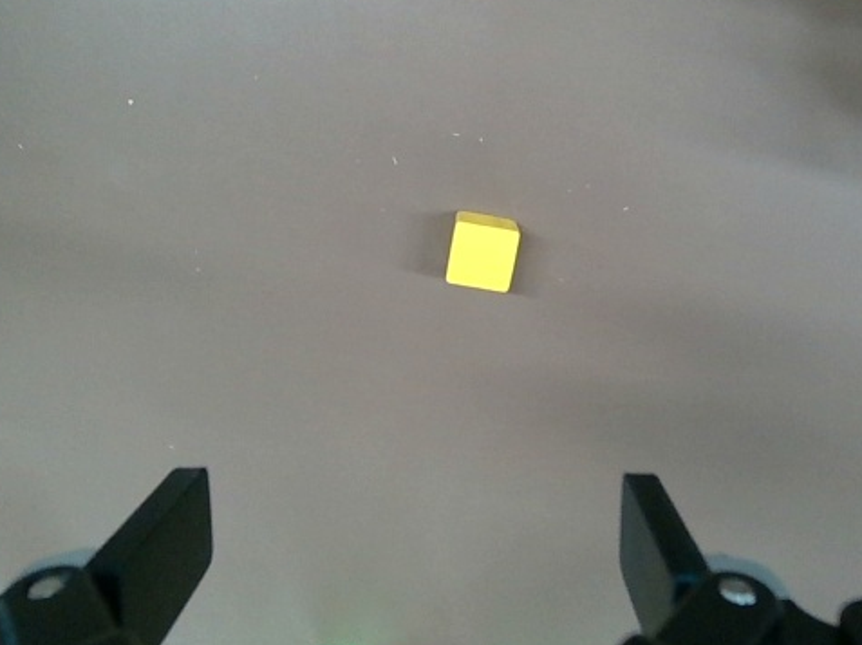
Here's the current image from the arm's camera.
hand lined up w/ the matte yellow block at (483, 255) to within 1.9 inches? Yes or no?
yes
What's the approach distance from the fingertips to the matte yellow block at (483, 255)? Roughly is fine. Spell it out.
fifteen inches
